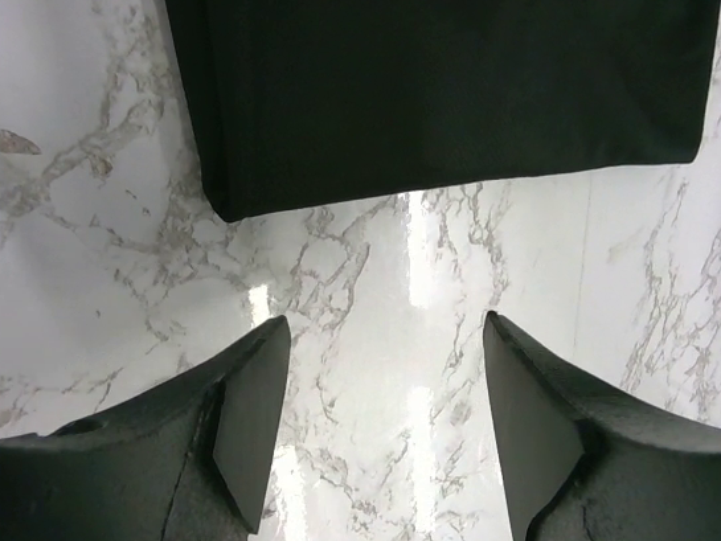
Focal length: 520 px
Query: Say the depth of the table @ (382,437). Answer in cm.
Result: 22cm from the camera.
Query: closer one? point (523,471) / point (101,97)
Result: Point (523,471), I think.
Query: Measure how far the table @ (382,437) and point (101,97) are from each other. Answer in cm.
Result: Approximately 16cm.
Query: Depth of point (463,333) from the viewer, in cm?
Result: The camera is 22cm from point (463,333).
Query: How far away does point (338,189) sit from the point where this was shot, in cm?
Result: 16cm or so.
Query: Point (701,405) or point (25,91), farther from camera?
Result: Point (701,405), by depth.
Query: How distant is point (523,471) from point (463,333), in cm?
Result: Around 12cm, point to point.
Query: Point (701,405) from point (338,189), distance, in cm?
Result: About 38cm.
